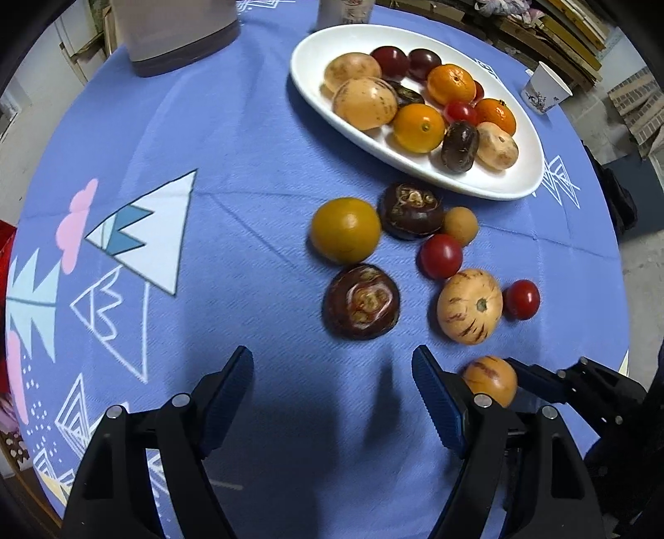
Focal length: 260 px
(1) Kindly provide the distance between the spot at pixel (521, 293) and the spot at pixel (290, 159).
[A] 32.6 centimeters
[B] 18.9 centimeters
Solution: B
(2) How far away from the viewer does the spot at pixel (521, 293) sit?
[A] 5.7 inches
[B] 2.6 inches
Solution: A
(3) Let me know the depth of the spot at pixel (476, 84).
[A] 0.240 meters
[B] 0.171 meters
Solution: B
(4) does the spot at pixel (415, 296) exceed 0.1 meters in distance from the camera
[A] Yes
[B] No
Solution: A
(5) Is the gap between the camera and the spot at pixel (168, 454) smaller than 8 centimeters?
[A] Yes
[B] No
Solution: A
